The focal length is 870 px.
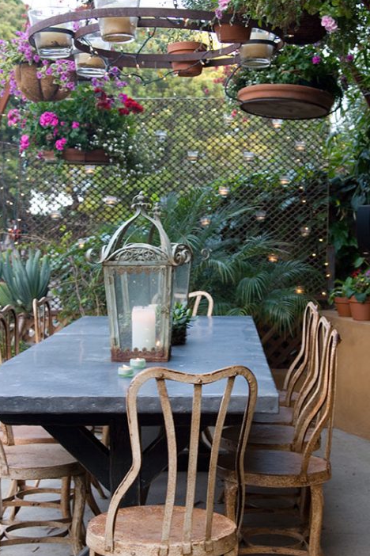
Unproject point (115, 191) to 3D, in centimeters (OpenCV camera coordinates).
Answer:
(-54, -68, 684)

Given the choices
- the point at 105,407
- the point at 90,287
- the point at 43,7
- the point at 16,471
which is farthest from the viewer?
the point at 90,287

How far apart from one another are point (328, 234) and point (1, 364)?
12.6 feet

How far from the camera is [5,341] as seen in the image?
3.60 meters

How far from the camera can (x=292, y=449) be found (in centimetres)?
316

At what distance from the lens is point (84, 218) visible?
22.5 ft

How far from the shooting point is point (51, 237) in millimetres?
6882

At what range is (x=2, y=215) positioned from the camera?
22.8 ft

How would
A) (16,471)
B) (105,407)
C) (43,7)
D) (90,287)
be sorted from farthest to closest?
(90,287)
(43,7)
(16,471)
(105,407)

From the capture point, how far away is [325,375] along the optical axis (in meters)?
2.91

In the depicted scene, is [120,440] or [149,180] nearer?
[120,440]

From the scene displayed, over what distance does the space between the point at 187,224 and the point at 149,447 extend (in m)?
3.88

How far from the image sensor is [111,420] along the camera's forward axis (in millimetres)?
2590

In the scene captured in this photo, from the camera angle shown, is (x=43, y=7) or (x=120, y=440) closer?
(x=120, y=440)

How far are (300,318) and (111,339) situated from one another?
318 cm

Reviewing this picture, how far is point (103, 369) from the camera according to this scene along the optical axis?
291 cm

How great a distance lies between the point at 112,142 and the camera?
6485 mm

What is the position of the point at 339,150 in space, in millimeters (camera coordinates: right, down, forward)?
(1202, -986, 6745)

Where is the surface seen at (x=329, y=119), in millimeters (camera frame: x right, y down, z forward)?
(1125, -1228, 6768)

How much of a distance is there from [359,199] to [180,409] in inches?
161

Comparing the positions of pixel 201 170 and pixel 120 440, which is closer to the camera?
pixel 120 440

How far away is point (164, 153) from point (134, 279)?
396 cm

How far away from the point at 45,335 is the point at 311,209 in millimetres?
2774
